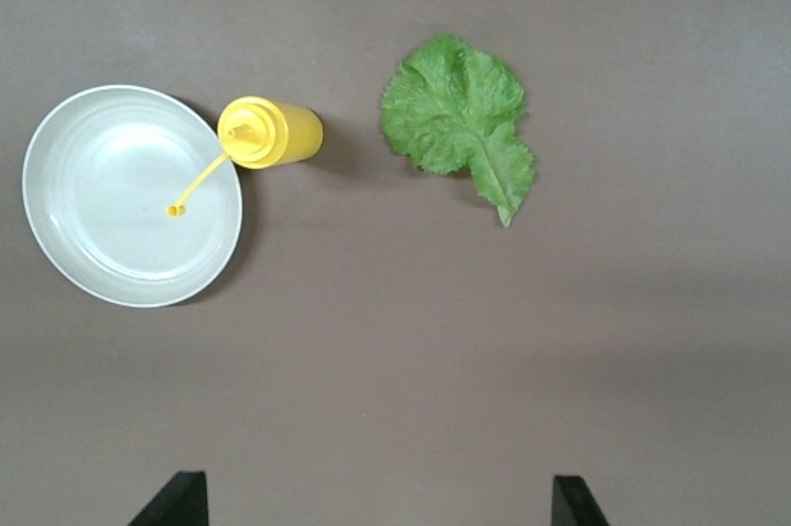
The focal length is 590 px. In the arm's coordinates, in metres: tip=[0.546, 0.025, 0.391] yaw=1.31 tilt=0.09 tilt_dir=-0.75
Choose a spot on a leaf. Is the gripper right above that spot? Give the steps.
Leaf: pixel (452, 104)
Going straight down, the gripper lands at: (425, 256)
Gap right in the picture ~ 0.026 m
Gap up in the picture ~ 0.136 m
Picture right, in the arm's axes = (cos(yaw), sin(yaw)) = (cos(1.31), sin(1.31)) = (0.258, 0.966)
Picture up, in the arm's axes = (-sin(yaw), cos(yaw)) = (-0.966, 0.258)
Move = gap right * picture right + gap up * picture up = 0.026 * (0.258, 0.966) + 0.136 * (-0.966, 0.258) = (-0.125, 0.060) m
Goal = tip + move = (0.546, 0.025) + (-0.125, 0.060) = (0.421, 0.085) m
Distance to move = sqrt((-0.125)**2 + 0.060**2) = 0.139 m
Lined up (within 0.02 m)? 0.139 >= 0.02, so no
